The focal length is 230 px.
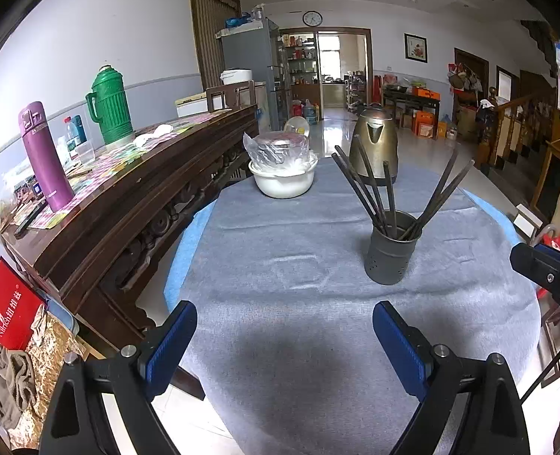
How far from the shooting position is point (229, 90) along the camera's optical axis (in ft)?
4.70

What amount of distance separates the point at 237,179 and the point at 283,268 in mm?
518

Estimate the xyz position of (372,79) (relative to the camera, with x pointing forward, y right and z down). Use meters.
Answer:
(3.470, 1.756, -2.873)

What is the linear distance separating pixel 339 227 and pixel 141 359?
1.492ft

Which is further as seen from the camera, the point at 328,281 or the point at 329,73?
the point at 329,73

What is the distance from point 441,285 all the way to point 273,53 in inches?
123.62

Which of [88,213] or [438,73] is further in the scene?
[438,73]

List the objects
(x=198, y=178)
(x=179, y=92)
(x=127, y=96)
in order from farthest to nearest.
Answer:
1. (x=179, y=92)
2. (x=127, y=96)
3. (x=198, y=178)

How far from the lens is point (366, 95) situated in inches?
152.53

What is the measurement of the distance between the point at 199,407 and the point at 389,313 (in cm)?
80.3

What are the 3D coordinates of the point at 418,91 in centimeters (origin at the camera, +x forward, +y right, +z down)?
(281.5, 229.4, -232.2)

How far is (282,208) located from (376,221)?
285mm

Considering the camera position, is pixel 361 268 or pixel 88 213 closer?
pixel 88 213

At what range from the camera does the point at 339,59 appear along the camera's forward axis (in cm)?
365.0

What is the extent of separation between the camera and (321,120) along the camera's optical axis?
409.3 cm

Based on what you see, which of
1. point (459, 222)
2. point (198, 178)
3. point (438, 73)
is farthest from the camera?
point (438, 73)

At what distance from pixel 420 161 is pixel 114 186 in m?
2.85

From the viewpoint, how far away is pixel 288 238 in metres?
0.47

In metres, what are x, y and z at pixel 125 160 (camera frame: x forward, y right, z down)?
(0.421, -0.353, -0.157)

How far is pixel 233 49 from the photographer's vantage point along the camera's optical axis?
7.257 feet

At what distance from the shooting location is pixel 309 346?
278mm

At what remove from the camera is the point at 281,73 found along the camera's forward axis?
2903mm

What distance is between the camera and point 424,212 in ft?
0.91
